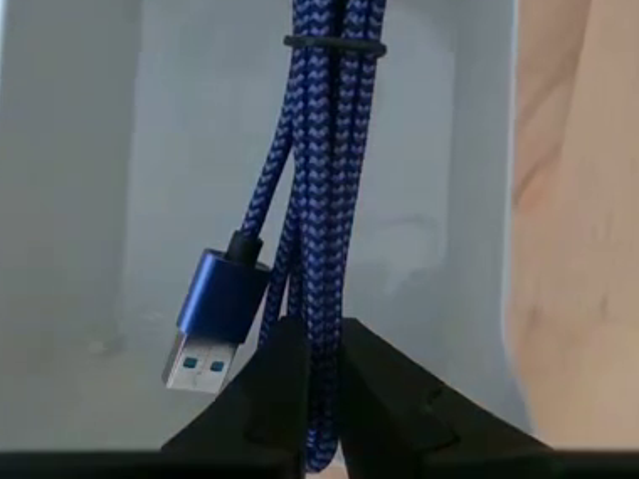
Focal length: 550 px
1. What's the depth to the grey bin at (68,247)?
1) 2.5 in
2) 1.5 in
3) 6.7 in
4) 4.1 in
3
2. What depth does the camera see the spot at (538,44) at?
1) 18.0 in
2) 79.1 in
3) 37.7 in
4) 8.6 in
4
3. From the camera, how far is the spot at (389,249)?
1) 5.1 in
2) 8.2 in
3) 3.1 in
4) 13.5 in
2
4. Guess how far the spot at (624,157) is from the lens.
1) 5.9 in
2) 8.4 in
2
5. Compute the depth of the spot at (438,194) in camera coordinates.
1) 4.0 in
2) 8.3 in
2
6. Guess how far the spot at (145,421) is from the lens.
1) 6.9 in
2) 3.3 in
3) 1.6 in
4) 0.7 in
1
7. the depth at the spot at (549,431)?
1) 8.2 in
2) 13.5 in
1
